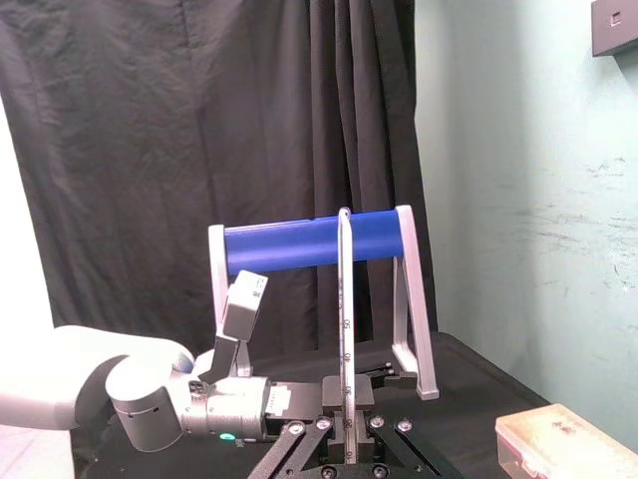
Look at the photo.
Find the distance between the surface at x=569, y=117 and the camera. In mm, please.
Its depth is about 753mm.
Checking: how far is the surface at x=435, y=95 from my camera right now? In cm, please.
123.3cm.
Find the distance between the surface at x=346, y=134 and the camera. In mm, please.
It's roughly 1002mm from the lens.
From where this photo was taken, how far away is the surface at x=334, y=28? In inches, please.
The surface at x=334, y=28 sits about 41.2in away.
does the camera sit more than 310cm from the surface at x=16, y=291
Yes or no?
no
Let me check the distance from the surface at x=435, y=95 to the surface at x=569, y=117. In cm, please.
I'd say 54.5cm.
